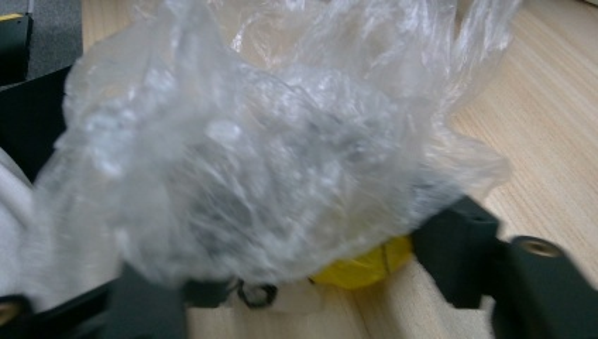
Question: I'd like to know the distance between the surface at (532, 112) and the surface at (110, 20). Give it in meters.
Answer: 0.199 m.

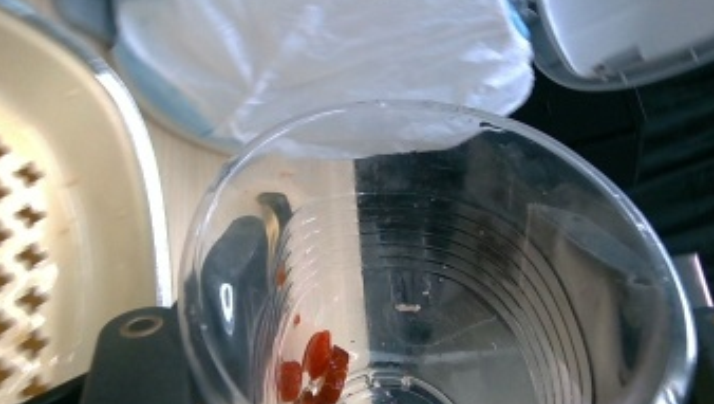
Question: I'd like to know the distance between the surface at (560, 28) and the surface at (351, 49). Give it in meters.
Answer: 0.212 m.

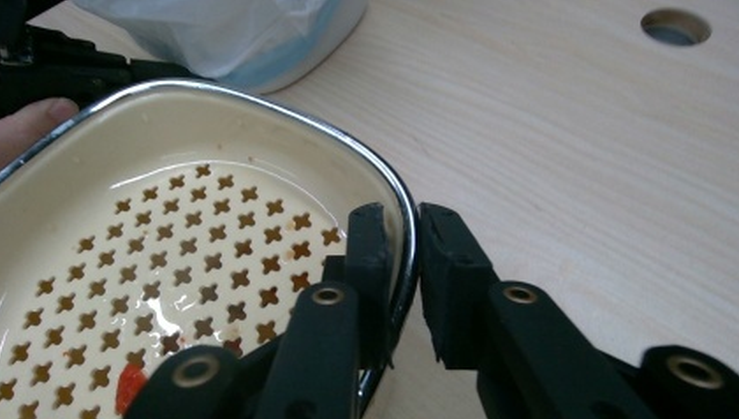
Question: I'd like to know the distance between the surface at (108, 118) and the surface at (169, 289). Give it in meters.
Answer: 0.063 m.

